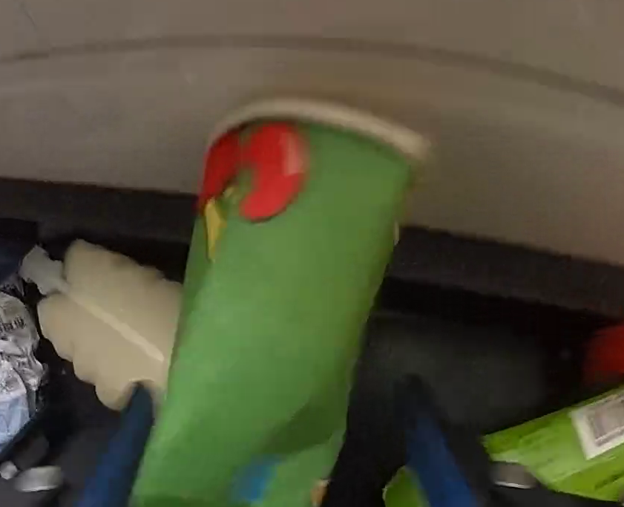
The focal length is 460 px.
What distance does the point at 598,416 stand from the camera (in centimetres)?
11.6

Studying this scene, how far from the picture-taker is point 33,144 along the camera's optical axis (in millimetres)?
122

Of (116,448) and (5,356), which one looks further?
(5,356)

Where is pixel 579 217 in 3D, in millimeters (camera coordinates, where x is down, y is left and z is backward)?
(-10, -68, -101)

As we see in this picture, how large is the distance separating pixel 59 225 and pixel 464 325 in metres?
0.159

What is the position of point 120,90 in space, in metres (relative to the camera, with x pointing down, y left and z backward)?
(-0.036, 0.040, -0.087)

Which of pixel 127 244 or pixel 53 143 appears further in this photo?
pixel 127 244

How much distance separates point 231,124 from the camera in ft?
0.293

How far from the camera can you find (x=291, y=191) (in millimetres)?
77

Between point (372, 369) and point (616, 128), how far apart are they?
0.401ft

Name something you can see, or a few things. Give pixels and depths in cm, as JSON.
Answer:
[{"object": "tall green paper cup", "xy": [266, 383], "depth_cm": 7.5}]

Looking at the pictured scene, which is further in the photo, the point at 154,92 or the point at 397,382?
the point at 397,382

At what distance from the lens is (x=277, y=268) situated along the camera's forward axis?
0.249 feet

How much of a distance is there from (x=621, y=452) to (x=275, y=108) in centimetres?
13.5

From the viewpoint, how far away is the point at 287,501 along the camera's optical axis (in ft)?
0.269

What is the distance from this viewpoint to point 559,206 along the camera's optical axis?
0.099m

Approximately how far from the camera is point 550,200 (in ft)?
0.319

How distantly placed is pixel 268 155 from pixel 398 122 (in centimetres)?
2.5
